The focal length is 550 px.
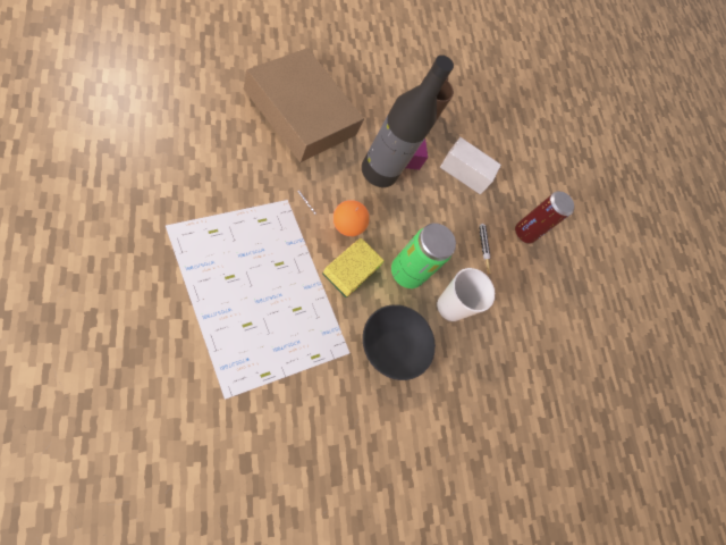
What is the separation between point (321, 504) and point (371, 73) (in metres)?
0.849

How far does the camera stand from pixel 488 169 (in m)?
1.098

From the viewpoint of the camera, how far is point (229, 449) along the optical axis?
31.80 inches

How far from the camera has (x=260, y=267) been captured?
36.55 inches

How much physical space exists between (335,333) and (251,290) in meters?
0.155

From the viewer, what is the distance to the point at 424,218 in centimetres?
106.9

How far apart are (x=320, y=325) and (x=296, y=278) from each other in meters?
0.090

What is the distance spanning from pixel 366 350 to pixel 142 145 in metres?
0.511

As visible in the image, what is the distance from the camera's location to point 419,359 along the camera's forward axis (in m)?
0.936

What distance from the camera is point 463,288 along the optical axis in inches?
39.31

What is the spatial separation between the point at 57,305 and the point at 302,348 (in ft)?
1.171

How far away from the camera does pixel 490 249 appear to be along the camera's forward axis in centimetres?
109.0

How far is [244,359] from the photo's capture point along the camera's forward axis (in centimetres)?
86.3

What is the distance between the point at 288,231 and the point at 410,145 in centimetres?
25.7

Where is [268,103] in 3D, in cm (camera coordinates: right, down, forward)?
(-17.1, -30.6, 101.1)

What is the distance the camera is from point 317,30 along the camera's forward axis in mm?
1171

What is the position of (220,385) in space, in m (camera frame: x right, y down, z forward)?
(-0.212, 0.169, 0.838)

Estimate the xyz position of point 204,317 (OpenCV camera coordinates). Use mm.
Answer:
(-245, 70, 869)
